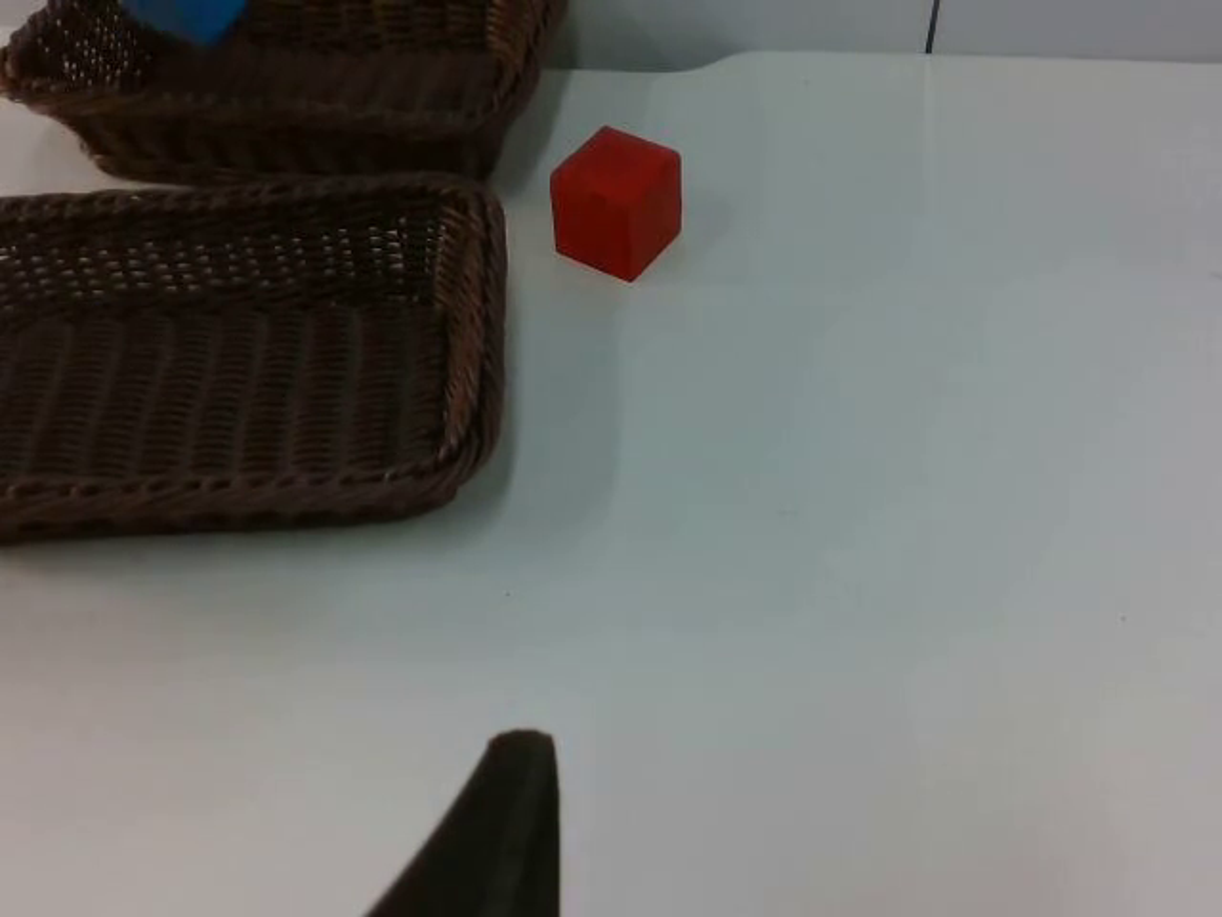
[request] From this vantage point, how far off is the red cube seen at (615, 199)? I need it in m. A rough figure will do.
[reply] 0.56
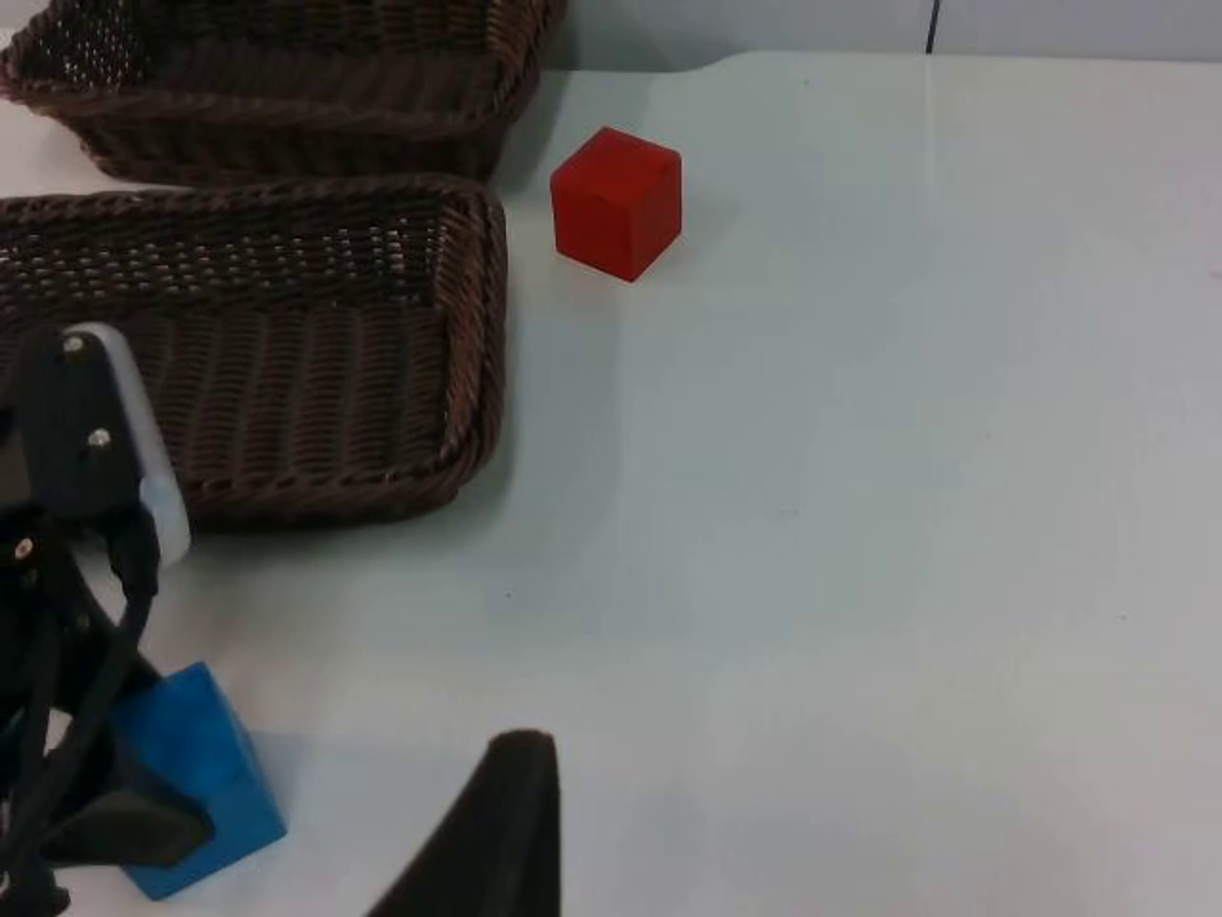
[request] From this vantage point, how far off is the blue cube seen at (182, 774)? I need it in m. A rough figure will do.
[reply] 0.38
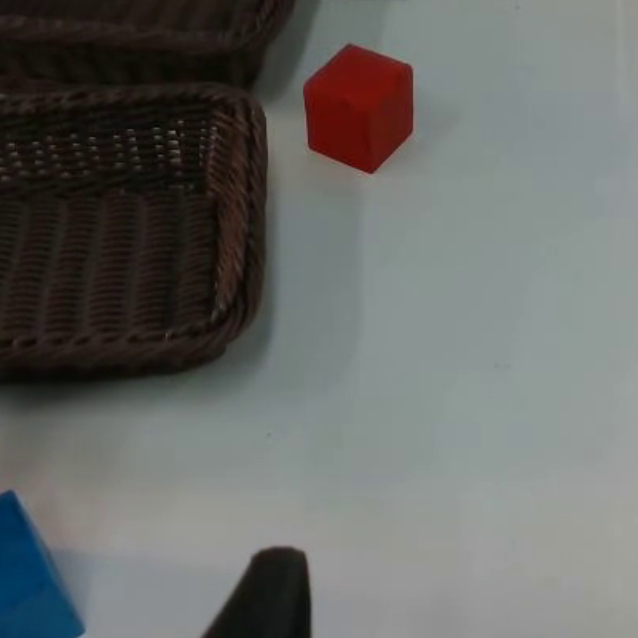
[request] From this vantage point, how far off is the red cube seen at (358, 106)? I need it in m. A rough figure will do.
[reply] 0.56
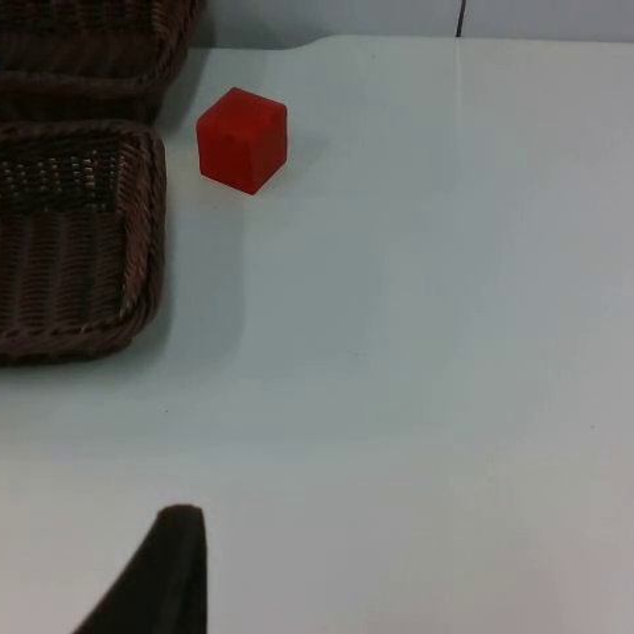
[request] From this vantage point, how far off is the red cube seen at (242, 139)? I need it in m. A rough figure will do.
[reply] 0.56
